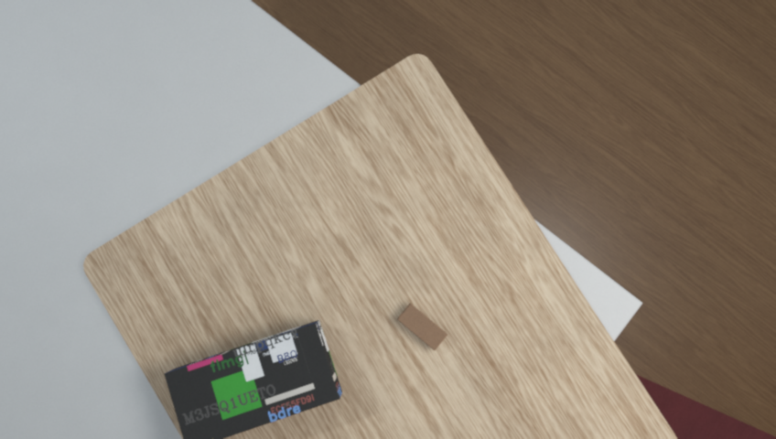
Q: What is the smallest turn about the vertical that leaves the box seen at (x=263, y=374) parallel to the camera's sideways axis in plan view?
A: 18 degrees
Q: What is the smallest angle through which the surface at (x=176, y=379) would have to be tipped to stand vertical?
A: 90 degrees
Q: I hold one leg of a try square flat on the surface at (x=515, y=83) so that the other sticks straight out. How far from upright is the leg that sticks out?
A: 0 degrees
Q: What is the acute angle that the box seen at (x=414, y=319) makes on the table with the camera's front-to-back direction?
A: 51 degrees
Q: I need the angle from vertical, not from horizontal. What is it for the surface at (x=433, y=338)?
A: 90 degrees
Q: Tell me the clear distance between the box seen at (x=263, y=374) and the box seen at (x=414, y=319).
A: 79 mm
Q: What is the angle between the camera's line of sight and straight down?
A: 4 degrees
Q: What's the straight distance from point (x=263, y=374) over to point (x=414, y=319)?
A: 163 mm
